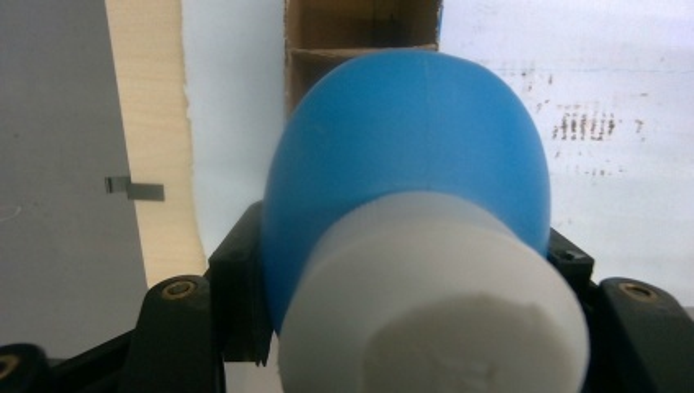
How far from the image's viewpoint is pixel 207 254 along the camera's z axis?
1.485 feet

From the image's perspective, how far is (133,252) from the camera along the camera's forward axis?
3.742 feet

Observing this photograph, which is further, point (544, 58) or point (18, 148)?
point (18, 148)

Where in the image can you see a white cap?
(434, 302)

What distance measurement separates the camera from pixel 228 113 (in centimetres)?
40.5

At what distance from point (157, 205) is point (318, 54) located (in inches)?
12.58

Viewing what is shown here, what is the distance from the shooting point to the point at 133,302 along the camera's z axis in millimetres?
1191

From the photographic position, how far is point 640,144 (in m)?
0.42

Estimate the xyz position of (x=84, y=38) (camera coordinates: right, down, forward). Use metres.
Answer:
(-0.724, -0.436, 0.970)

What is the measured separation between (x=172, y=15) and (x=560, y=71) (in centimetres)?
43.0

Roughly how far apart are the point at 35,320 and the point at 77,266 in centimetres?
27.1

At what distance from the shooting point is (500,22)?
37.8cm

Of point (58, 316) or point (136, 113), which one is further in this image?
point (58, 316)

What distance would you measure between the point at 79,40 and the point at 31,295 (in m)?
0.85

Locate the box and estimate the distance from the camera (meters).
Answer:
(360, 31), 0.376 meters

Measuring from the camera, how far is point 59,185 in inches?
42.61

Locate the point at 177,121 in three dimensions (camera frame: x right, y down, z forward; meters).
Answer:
(-0.198, -0.087, 0.413)

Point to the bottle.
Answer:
(410, 154)

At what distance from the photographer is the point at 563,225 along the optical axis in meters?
0.44

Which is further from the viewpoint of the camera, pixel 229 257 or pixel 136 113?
pixel 136 113
